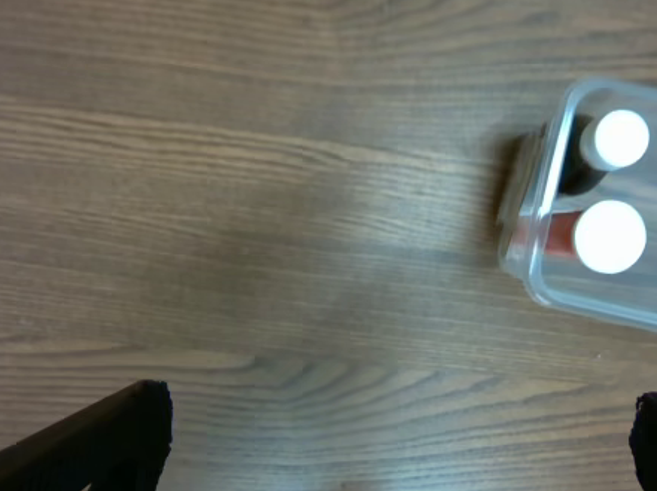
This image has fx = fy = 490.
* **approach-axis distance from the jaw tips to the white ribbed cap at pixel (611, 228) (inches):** 5.3
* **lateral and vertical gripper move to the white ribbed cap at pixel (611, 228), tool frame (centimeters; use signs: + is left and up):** -9.9, -2.3
